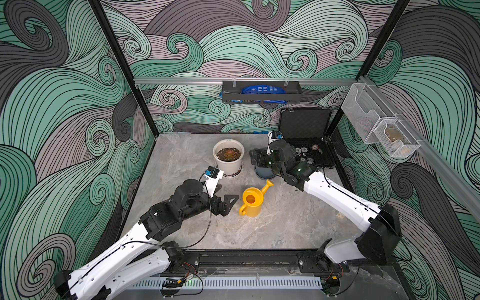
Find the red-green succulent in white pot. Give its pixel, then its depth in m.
(226, 154), 0.979 m
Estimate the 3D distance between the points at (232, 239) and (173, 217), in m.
0.419
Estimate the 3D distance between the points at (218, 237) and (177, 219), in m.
0.394
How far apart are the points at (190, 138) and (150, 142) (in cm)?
26.6
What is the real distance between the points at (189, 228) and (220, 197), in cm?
38.5
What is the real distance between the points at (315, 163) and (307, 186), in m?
0.588
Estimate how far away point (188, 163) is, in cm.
107.9
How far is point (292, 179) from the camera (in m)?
0.557
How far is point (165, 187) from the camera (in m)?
0.976
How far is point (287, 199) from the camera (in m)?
0.933
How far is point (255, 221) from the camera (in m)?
0.862
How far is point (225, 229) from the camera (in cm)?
83.7
